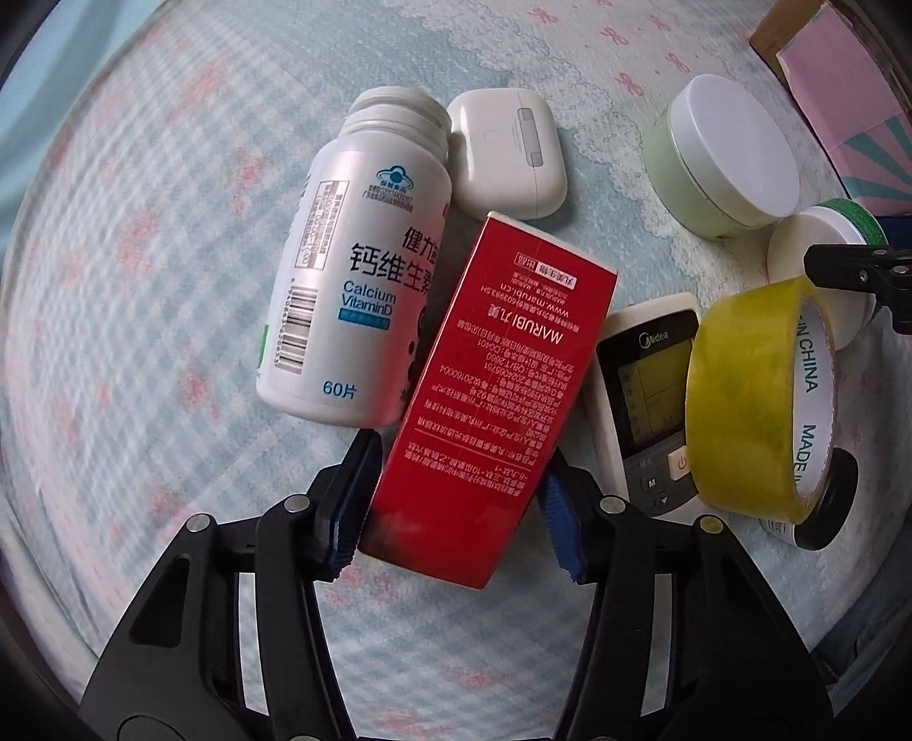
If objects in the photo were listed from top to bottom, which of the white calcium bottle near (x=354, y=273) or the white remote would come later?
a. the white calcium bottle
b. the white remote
b. the white remote

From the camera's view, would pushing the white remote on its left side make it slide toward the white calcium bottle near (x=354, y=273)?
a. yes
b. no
b. no

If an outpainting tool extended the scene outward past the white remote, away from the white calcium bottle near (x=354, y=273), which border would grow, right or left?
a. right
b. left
a. right

